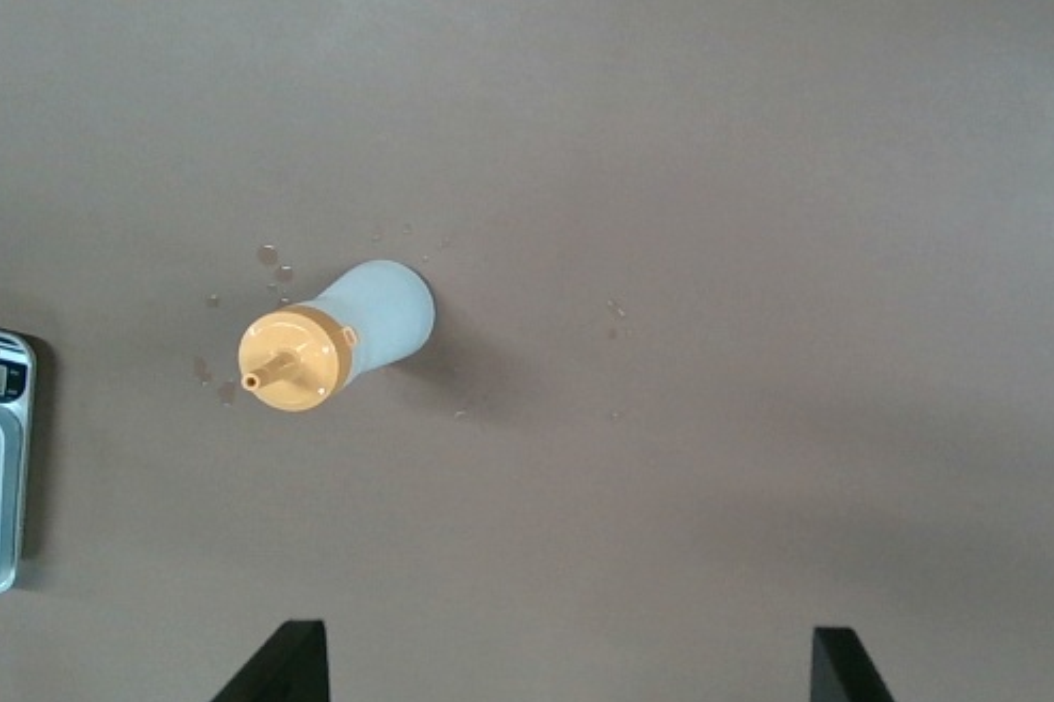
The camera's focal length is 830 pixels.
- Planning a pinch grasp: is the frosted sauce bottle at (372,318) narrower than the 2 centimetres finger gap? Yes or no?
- no
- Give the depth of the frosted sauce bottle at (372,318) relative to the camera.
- About 47.4 centimetres from the camera.
